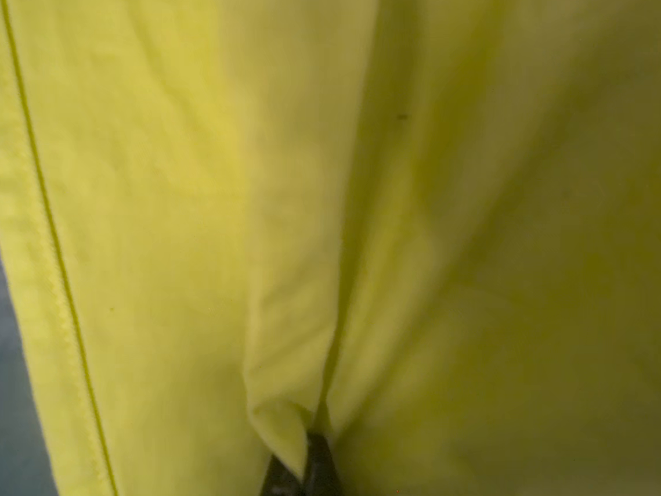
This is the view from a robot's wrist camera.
### What depth does the camera see pixel <550, 120> at in centimetres? Round it. Answer in a sentence.
The depth is 9 cm.

### What distance separates pixel <227, 220> from pixel <397, 376> in centimetres? Round it. Tell me briefly.
Roughly 5 cm in a straight line.

### From the pants at <178, 170>, how far is pixel <550, 120> in centimetres? Round it. Tell me briefly.
Around 8 cm, point to point.

### Find the depth of the pants at <178, 170>. Give it in centimetres. Round it. Answer in a sentence.
I'd estimate 8 cm.

### How far is pixel <268, 284> from me, looking through this camera in centimetres? Round it. Tell me briefly.
Looks like 8 cm.

### How far off is pixel <220, 438> from whoever took this picture in centimetres? Round it. Tell me briefly.
9 cm or so.

### Estimate how far from the lens pixel <253, 385> is. Give it in centimetres. Round it. Tell me briefly.
Roughly 9 cm from the viewpoint.

